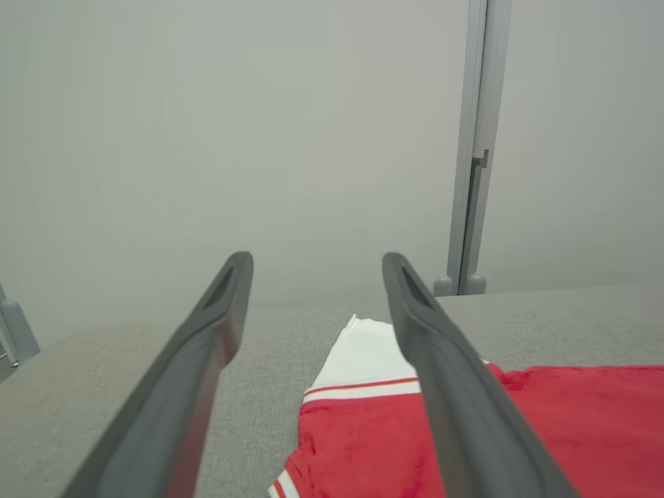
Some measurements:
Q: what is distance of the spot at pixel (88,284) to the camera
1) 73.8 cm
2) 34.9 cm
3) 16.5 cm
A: 1
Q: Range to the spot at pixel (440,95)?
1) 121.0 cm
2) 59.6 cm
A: 2
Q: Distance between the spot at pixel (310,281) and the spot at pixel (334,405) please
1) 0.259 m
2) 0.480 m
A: 2
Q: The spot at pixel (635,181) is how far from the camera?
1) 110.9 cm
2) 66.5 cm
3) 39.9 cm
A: 2
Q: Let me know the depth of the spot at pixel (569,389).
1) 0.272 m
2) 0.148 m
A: 1
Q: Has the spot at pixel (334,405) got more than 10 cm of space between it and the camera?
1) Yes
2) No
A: 1
